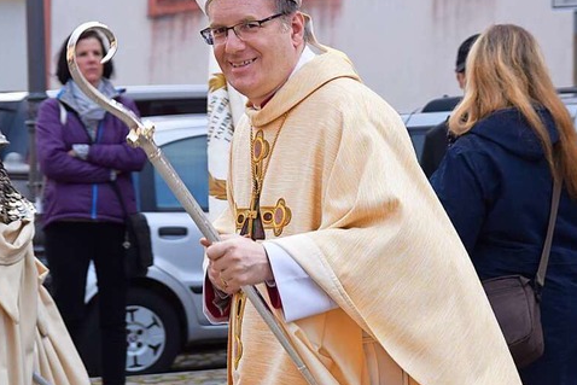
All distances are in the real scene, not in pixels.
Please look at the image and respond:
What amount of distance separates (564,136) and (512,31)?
42 centimetres

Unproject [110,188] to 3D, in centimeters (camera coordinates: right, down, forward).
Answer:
(-83, -2, 984)

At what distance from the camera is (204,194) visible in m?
13.0

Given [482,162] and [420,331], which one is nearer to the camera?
[420,331]

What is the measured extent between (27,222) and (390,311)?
3.66 m

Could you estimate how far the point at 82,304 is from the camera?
10.1 meters

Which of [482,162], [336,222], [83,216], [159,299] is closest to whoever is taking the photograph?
[336,222]

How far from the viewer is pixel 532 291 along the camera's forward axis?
21.5ft

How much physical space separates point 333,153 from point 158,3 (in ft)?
76.0

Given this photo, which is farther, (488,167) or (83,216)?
(83,216)

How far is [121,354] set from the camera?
9927 mm

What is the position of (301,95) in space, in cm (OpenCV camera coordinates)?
(3, -21, 451)

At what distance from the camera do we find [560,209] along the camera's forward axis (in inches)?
262

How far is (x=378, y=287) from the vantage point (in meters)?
4.26

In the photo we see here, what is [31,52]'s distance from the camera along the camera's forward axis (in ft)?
44.2

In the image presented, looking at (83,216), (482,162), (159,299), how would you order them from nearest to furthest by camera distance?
(482,162), (83,216), (159,299)

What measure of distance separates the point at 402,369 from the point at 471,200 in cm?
210

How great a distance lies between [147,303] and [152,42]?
50.5 feet

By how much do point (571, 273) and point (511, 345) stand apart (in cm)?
44

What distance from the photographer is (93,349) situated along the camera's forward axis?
12048 mm

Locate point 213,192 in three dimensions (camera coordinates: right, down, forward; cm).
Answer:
(-28, 0, 784)

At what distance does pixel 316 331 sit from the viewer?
4370 mm

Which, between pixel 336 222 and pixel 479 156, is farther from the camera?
pixel 479 156
